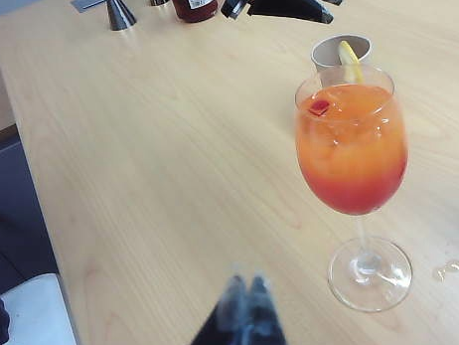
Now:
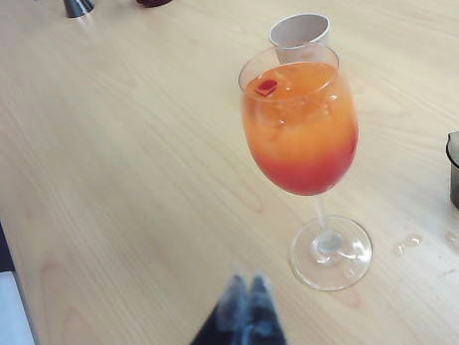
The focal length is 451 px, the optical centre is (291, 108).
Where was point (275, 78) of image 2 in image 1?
[328, 98]
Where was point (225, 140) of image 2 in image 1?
[263, 155]
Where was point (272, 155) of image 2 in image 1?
[323, 173]
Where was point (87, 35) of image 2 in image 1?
[130, 48]
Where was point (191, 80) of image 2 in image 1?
[230, 94]
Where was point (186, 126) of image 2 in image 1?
[225, 140]
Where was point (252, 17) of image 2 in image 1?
[290, 35]
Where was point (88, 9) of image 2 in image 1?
[132, 23]
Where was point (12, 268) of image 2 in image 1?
[56, 271]
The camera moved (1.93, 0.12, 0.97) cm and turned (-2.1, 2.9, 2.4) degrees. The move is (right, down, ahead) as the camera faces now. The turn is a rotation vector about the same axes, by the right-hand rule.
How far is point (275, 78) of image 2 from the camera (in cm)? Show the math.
Same point in image 1: (328, 98)
Lens distortion: small
With the camera's turn undone = (328, 98) rotated by (2.1, -2.9, -2.4) degrees = (304, 80)
Disparity in x = 304 - 275 = 29 px
Pixels from centre = 304 - 291 = 13 px
Depth = (focal length * move right - pixels from centre * move ahead) / disparity = (451 * 1.93 - 13 * 0.97) / 29 = (870.43 - 12.61) / 29 = 857.82 / 29 = 29.6 cm
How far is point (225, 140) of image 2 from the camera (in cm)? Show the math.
Same point in image 1: (263, 155)
Lens distortion: small
With the camera's turn undone = (263, 155) rotated by (2.1, -2.9, -2.4) degrees = (242, 140)
Disparity in x = 242 - 225 = 17 px
Pixels from centre = 242 - 291 = -49 px
Depth = (focal length * move right - pixels from centre * move ahead) / disparity = (451 * 1.93 - (-49) * 0.97) / 17 = (870.43 - (-47.53)) / 17 = 917.96 / 17 = 54.0 cm
